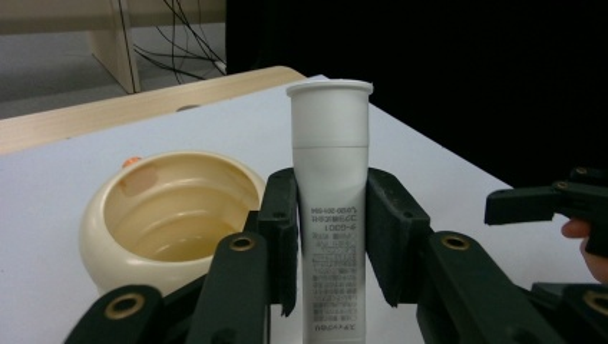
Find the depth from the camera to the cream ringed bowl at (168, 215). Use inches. 8.6 in
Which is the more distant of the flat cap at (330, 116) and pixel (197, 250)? pixel (197, 250)
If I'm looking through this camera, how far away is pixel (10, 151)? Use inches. 12.9 in
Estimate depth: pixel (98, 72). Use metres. 1.787 m
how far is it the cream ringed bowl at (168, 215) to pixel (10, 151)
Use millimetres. 248 mm
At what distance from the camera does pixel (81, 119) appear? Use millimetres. 389 mm
